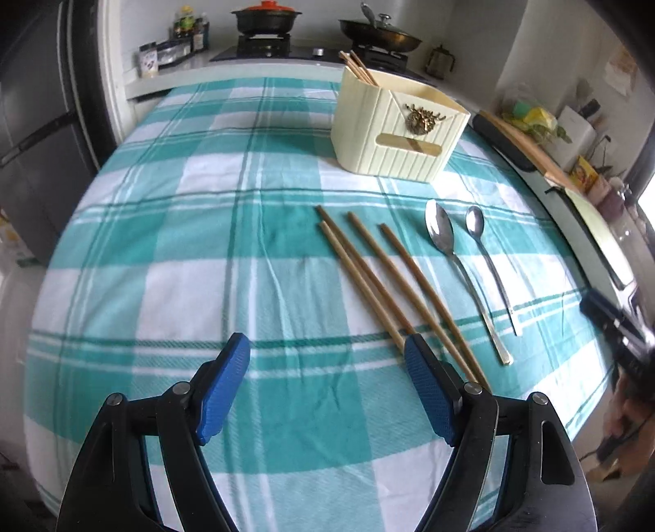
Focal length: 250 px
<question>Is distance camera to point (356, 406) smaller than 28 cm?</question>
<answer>Yes.</answer>
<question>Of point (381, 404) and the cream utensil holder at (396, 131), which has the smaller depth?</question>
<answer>point (381, 404)</answer>
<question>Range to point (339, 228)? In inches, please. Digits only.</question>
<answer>10.0</answer>
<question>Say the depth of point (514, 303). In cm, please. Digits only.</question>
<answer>24.4</answer>
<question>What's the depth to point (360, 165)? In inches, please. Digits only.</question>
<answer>12.1</answer>
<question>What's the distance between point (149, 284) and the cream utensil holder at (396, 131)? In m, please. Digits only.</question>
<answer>0.314</answer>
